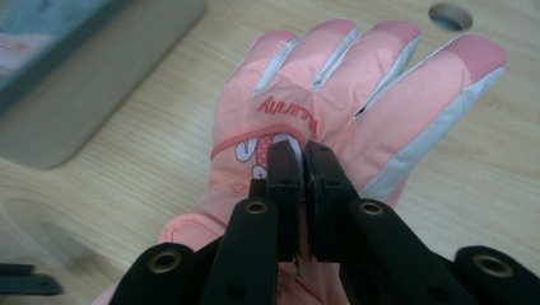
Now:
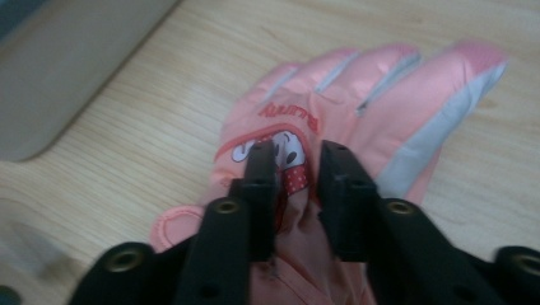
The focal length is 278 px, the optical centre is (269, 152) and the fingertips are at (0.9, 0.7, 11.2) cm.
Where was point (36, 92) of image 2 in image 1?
[69, 110]
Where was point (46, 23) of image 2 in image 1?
[85, 54]
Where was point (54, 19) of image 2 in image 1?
[91, 50]
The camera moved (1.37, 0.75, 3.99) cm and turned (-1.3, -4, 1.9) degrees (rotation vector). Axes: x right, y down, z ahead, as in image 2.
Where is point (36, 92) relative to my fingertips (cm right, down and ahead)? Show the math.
In image 1: (69, 110)
Lens distortion: small
With the camera's turn undone = (69, 110) rotated by (1.3, 4, -1.9) degrees = (95, 112)
Disparity in x = 95 - 36 = 59 px
Pixels from centre = 95 - 269 = -174 px
Depth = (focal length * move right - pixels from centre * move ahead) / disparity = (278 * 1.37 - (-174) * 3.99) / 59 = (380.86 - (-694.26)) / 59 = 1075.12 / 59 = 18.2 cm
Right of the camera ~ -15.4 cm
Down from the camera ~ -4.0 cm
From the fingertips = (right, down, depth) - fingertips = (-15.4, -4.0, 18.2) - (0.9, 0.7, 11.2) = (-16.3, -4.7, 7.0) cm
If I closed now, would that point be between the fingertips? no
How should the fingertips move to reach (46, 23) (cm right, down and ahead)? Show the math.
In image 1: (85, 54)
Lens distortion: small
With the camera's turn undone = (85, 54) rotated by (1.3, 4, -1.9) degrees = (107, 57)
Disparity in x = 107 - 46 = 61 px
Pixels from centre = 107 - 269 = -162 px
Depth = (focal length * move right - pixels from centre * move ahead) / disparity = (278 * 1.37 - (-162) * 3.99) / 61 = (380.86 - (-646.38)) / 61 = 1027.24 / 61 = 16.8 cm
Right of the camera ~ -13.6 cm
Down from the camera ~ -7.9 cm
From the fingertips = (right, down, depth) - fingertips = (-13.6, -7.9, 16.8) - (0.9, 0.7, 11.2) = (-14.5, -8.6, 5.6) cm
If I closed now, would that point be between the fingertips? no
